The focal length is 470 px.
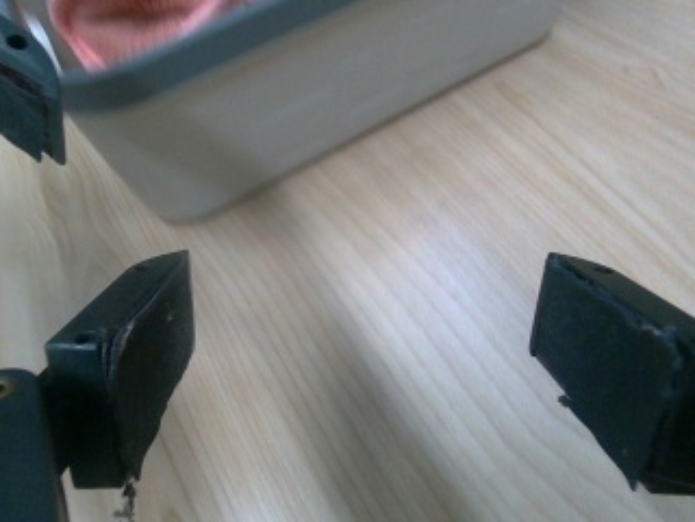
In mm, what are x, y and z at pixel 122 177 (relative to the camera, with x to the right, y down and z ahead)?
(-97, -36, 197)

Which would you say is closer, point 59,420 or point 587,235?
point 59,420

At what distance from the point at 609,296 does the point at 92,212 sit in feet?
0.770

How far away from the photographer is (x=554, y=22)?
0.898ft

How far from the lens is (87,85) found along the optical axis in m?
0.147

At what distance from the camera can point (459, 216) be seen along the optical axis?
20.9 centimetres

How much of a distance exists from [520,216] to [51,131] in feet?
0.580

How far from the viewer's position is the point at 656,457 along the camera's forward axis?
0.070 meters

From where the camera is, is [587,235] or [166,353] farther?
[587,235]

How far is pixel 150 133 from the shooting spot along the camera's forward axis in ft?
0.561

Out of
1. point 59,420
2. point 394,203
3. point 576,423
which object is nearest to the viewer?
point 59,420

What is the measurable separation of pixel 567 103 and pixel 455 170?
7.0 cm

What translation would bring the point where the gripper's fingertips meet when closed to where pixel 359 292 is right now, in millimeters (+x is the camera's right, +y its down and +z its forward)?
(3, 6, 81)

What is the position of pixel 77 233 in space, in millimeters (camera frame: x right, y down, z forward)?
(-136, -14, 227)

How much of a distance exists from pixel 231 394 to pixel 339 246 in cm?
7.6

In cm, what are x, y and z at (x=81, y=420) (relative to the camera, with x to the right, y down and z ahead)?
(-3.6, 2.2, 6.2)

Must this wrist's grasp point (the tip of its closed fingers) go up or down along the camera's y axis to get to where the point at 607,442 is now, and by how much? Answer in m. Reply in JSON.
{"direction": "down", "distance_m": 0.023}

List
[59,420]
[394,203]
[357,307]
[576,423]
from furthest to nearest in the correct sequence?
[394,203], [357,307], [576,423], [59,420]

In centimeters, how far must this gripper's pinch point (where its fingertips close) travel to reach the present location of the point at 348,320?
7.7

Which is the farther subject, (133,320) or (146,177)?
(146,177)

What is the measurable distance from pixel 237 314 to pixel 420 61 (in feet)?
0.465

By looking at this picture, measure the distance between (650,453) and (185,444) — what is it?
0.146 m

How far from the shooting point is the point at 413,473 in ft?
0.511

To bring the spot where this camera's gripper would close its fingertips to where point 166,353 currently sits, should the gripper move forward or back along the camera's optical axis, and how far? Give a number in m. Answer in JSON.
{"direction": "back", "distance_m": 0.034}

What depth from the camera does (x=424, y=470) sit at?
0.156 metres

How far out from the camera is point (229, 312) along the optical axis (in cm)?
19.5

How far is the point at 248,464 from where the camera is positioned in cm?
16.2
